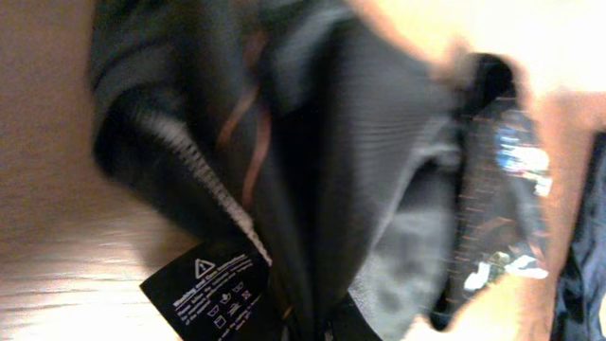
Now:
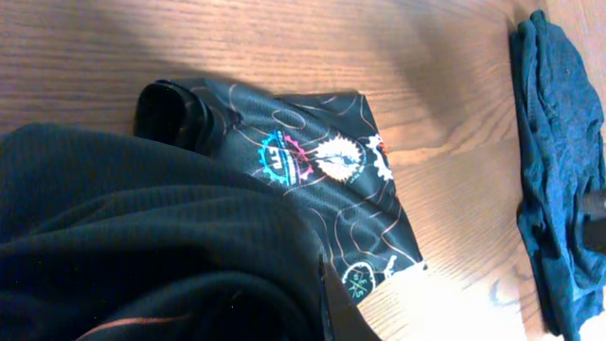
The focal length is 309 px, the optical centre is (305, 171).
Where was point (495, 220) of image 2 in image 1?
[549, 272]
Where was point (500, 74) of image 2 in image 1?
[583, 160]
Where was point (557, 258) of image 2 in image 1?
[580, 324]
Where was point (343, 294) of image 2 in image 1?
on the gripper
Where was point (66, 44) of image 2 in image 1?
out of view
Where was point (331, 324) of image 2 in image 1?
on the gripper
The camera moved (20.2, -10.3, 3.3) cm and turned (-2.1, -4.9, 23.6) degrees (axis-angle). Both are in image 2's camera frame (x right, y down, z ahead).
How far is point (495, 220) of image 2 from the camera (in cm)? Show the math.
In image 1: (549, 272)
Lens distortion: small
With the camera's turn undone = (549, 272) rotated by (2.1, 4.9, -23.6) degrees = (613, 148)
Shift in x = 613 - 495 = 118 px
Pixels from centre = 613 - 305 = 308 px
Depth = (focal length * move right - pixels from centre * move ahead) / shift = (309 * 20.2 - 308 * 3.3) / 118 = (6241.8 - 1016.4) / 118 = 5225.4 / 118 = 44.3 cm
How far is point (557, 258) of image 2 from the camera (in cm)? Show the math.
In image 1: (580, 324)
Lens distortion: small
With the camera's turn undone = (580, 324) rotated by (2.1, 4.9, -23.6) degrees = (668, 186)
Shift in x = 668 - 557 = 111 px
Pixels from centre = 668 - 305 = 363 px
Depth = (focal length * move right - pixels from centre * move ahead) / shift = (309 * 20.2 - 363 * 3.3) / 111 = (6241.8 - 1197.9) / 111 = 5043.9 / 111 = 45.4 cm
